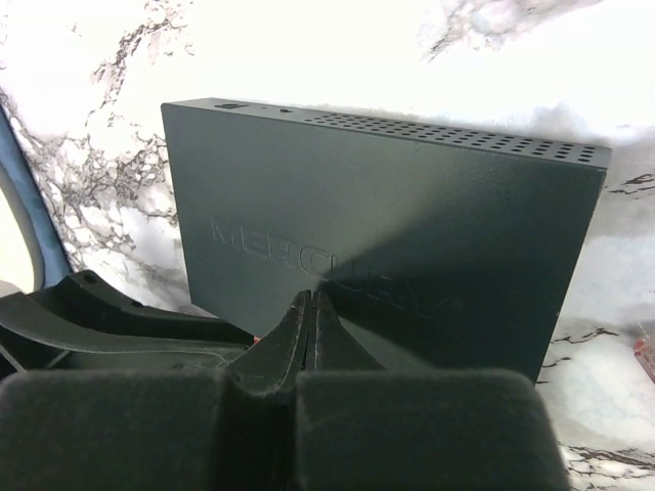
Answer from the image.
Need to know if the spot at pixel (337, 64) is further from the camera than the spot at pixel (158, 44). Answer yes or no. -> No
Need to know if the spot at pixel (355, 124) is further from the camera than the spot at pixel (263, 44). Answer yes or no. -> No
Need to know if the spot at pixel (330, 263) is further from the camera than the spot at pixel (135, 265). Answer yes or no. -> No
The spot at pixel (263, 52) is how far from the camera in mm? Roughly is fine. Number only. -> 156
Judging from the image, how far is the spot at pixel (330, 263) from the spot at pixel (135, 265) in mm? Roughly is fine. Number only. -> 200
Estimate the real-world distance between the spot at pixel (158, 44) and the spot at pixel (263, 52). Report lengths in mm. Roughly is fine. Number only. -> 67
